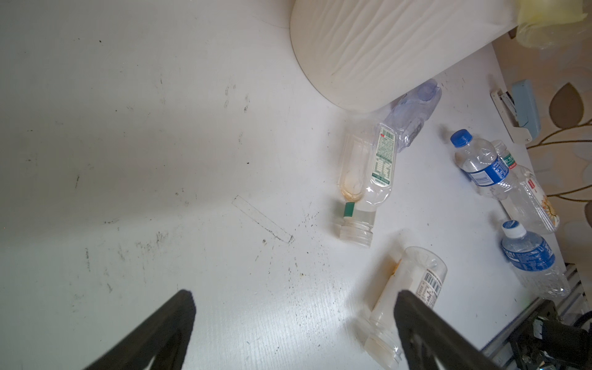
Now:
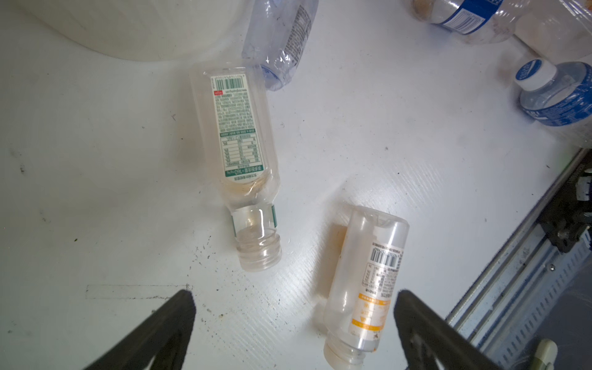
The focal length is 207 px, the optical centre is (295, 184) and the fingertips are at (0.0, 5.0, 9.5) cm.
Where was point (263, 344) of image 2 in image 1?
[318, 319]
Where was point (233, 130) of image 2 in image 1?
[382, 156]
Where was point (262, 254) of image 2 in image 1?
[363, 233]
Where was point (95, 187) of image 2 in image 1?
[274, 141]
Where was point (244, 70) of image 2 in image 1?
[394, 132]
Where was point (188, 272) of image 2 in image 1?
[296, 228]
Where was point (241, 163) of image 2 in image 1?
[381, 173]
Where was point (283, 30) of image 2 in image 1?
[410, 125]
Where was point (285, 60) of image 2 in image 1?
[406, 140]
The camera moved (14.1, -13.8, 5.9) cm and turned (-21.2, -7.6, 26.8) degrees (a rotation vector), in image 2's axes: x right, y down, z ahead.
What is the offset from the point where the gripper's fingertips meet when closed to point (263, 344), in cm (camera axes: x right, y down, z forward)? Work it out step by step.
In image 1: (318, 319)
Lens distortion: small
Without the rotation = (318, 319) rotated by (21.2, 7.6, -26.8) degrees = (377, 206)
Parallax in y = 206 - 344 = -138 px
Pixels from centre = 206 - 184 = 22 px
Depth = (focal length * move down - pixels from centre * move ahead) / parallax = (207 * (-13.8) - 22 * 5.9) / (-138) = (-2856.6 - 129.8) / (-138) = -2986.4 / (-138) = 21.6 cm
Right of the camera ~ -3.4 cm
Down from the camera ~ 15.7 cm
From the fingertips = (right, down, depth) - fingertips = (-3.4, 15.7, 21.6) - (0.0, 5.0, 9.5) = (-3.4, 10.7, 12.1) cm
Would closing now pinch that exact spot? no
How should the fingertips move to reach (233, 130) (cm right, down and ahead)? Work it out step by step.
In image 1: (382, 156)
Lens distortion: small
Without the rotation = (382, 156) rotated by (21.2, 7.6, -26.8) degrees = (386, 11)
Parallax in x = 386 - 233 = 153 px
Pixels from centre = 386 - 295 = 91 px
Depth = (focal length * move right - pixels from centre * move ahead) / parallax = (207 * 14.1 - 91 * 5.9) / 153 = (2918.7 - 536.9) / 153 = 2381.8 / 153 = 15.6 cm
Right of the camera ~ -4.7 cm
Down from the camera ~ -3.8 cm
From the fingertips = (right, down, depth) - fingertips = (-4.7, -3.8, 15.6) - (0.0, 5.0, 9.5) = (-4.7, -8.8, 6.1) cm
Would closing now pinch that exact spot? no
